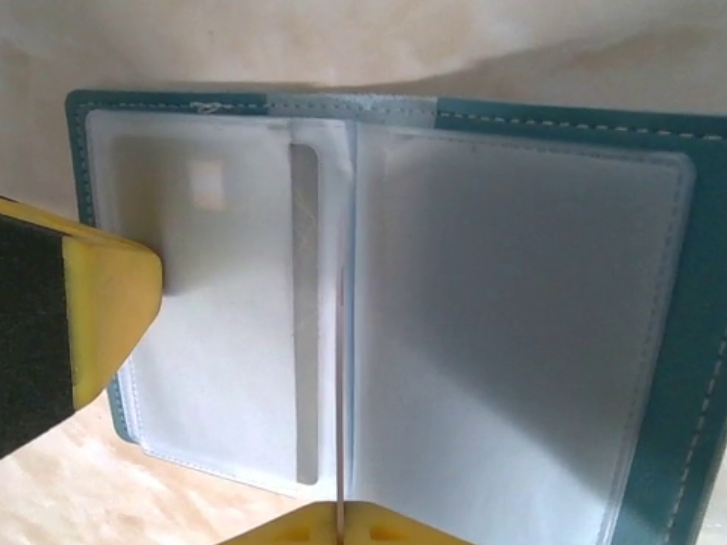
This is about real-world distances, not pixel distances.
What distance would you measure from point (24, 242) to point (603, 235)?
0.349 feet

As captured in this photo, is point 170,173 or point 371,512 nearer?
point 371,512

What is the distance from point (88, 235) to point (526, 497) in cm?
11.5

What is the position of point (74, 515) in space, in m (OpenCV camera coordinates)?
(-0.107, 0.090, 0.212)

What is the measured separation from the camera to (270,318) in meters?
0.145

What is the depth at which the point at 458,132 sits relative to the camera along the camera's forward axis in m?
0.121

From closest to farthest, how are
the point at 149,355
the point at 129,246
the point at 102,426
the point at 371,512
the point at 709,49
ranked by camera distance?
the point at 371,512 < the point at 709,49 < the point at 129,246 < the point at 149,355 < the point at 102,426

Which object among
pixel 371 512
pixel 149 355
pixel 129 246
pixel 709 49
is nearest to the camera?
pixel 371 512

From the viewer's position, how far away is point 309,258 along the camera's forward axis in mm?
136

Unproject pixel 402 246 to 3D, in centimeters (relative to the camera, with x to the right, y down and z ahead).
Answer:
(0.8, -0.6, 13.1)

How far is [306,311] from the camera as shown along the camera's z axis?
141mm

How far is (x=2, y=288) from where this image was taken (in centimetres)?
10.0

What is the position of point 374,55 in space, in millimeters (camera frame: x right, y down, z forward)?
(2, -44, 124)

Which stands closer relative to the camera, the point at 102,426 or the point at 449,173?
the point at 449,173

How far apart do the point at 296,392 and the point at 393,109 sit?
0.235ft

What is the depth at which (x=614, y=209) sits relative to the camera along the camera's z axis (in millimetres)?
115

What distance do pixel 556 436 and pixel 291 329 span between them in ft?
0.214

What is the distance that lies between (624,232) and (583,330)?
2.1 cm

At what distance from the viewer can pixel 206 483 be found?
0.180 m

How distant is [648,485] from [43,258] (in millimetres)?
131

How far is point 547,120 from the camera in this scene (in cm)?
11.5

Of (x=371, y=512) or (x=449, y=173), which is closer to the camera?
(x=371, y=512)

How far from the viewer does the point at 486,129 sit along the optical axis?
0.119 metres
